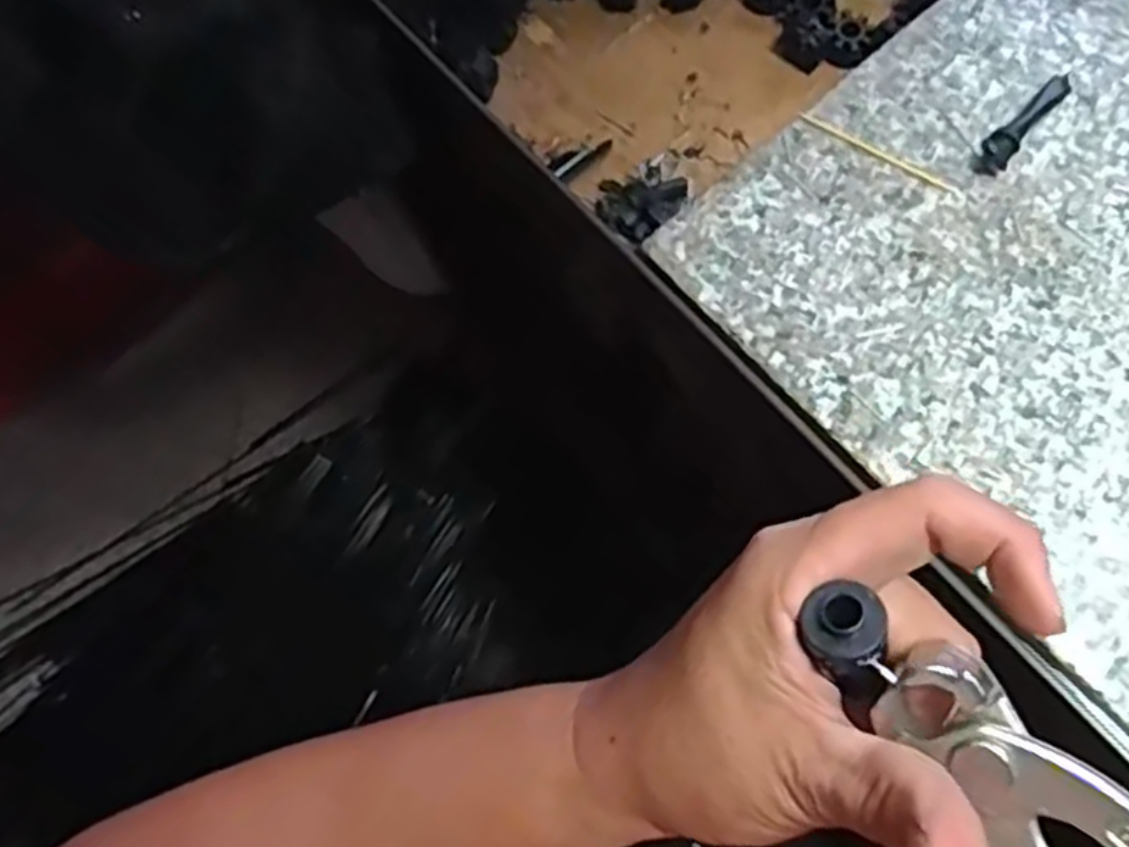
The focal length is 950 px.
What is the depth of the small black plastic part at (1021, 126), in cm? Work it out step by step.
Opposite edges: (1062, 74), (978, 173)
Physical span ≈ 4.5 cm
Span in the image = √((1062 - 978)² + (173 - 74)²) = 130 px
Depth = focal length × physical span / span in the image = 950 × 4.5 / 130 = 32.9 cm
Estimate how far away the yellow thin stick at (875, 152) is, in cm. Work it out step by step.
Opposite edges: (799, 116), (955, 193)
Physical span ≈ 6.1 cm
Span in the image = √((955 - 799)² + (193 - 116)²) = 174 px
Depth = focal length × physical span / span in the image = 950 × 6.1 / 174 = 33.3 cm
